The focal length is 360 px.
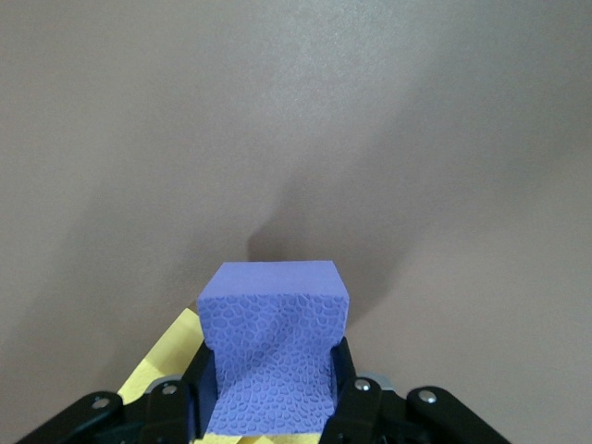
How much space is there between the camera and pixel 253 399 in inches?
5.68

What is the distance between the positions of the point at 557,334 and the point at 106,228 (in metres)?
0.288

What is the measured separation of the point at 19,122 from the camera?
207 millimetres

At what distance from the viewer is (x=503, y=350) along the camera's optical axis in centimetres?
22.6

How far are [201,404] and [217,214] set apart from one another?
0.114 metres

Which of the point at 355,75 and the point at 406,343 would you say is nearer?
the point at 355,75

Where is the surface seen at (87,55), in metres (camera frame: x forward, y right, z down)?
(0.201, -0.120, -0.096)

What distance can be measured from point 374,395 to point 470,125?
164mm

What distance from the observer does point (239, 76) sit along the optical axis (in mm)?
202

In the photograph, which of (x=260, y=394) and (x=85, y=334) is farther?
(x=85, y=334)

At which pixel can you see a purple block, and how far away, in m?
(274, 347), 0.141 m

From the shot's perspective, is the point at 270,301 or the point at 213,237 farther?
the point at 213,237

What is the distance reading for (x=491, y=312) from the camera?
0.730ft

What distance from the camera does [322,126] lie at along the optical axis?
0.206 meters

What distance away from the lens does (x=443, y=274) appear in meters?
0.219

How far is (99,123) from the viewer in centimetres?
20.7

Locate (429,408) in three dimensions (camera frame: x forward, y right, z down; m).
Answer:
(0.101, 0.038, 0.053)

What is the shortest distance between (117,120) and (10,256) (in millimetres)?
109
